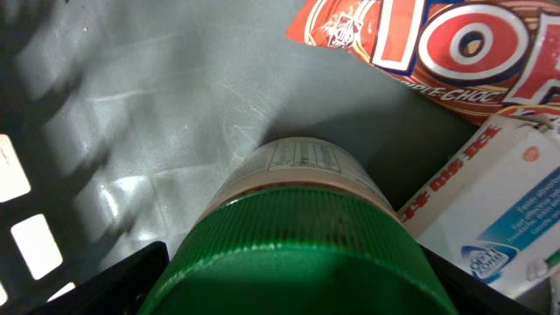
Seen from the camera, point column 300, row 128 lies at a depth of 12.4 centimeters.
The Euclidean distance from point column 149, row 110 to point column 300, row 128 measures 6.7 centimeters.
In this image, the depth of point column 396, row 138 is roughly 12.2 centimeters.
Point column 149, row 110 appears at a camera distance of 12.5 centimeters.
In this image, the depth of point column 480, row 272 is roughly 10.1 centimeters.
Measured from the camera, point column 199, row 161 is 13.1 centimeters away.
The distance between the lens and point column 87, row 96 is 12.4 centimeters.
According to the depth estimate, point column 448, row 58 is 9.6 centimeters from the camera.
